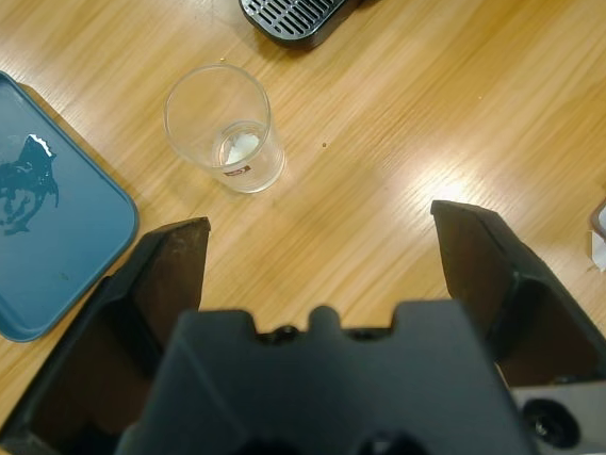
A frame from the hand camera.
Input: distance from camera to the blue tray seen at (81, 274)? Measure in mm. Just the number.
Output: 296
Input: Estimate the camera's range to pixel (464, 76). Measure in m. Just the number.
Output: 0.281
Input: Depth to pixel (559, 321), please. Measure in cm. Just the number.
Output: 6.4
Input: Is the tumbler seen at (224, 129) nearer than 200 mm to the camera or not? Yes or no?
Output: no
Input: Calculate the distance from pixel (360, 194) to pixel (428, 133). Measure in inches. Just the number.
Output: 3.2
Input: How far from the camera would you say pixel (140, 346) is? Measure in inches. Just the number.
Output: 3.1
